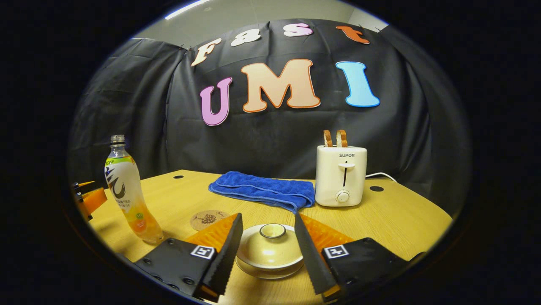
camera to the spot at (303, 109) longer than camera to the spot at (303, 191)? Reply YES or NO.
YES.
How far from the spot at (303, 191) is the spot at (371, 156)? Tell me briefly.
It comes to 40.2 cm.
Find the distance between the spot at (381, 111) and the camera. Tell me briefly.
Roughly 44.4 cm from the viewpoint.
How far back from the lens is the spot at (311, 73)? Tell me briefly.
About 55.3 cm.
Which is nearer to the camera, would you say: the spot at (234, 55) or the spot at (371, 156)? Tell me briefly.
Pretty sure it's the spot at (371, 156).
The spot at (313, 63) — depth? Tell me briefly.
The camera is 53.5 cm from the spot at (313, 63).
What's the straight distance from the spot at (311, 73) over to the spot at (313, 63)? Tell me briefly.
About 7.9 cm, straight-line.
